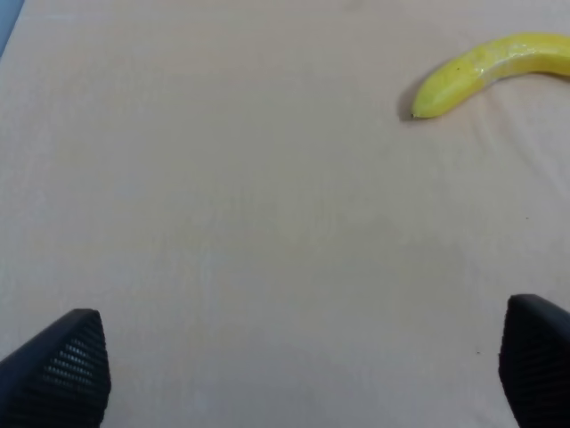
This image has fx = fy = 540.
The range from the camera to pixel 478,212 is forty-three centimetres.
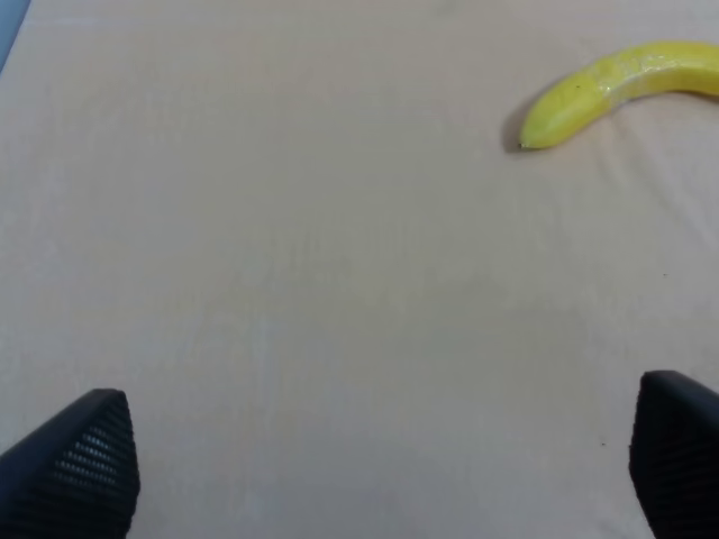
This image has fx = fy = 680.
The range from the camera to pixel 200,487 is thirty-five centimetres.
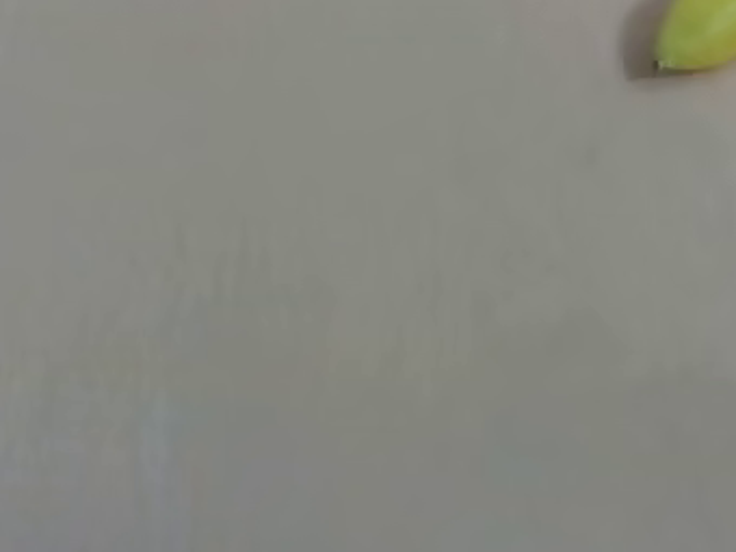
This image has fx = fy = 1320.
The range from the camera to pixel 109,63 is forty-eight centimetres.
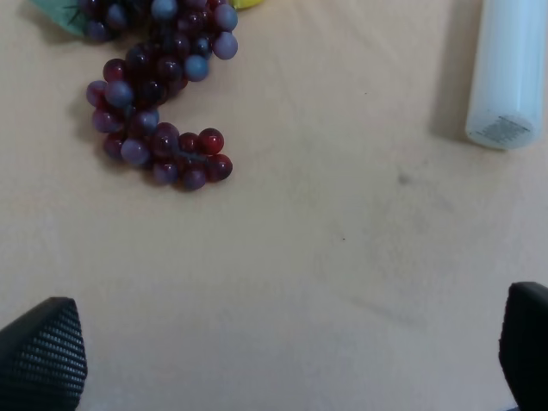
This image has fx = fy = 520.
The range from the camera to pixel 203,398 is thirty-two centimetres.
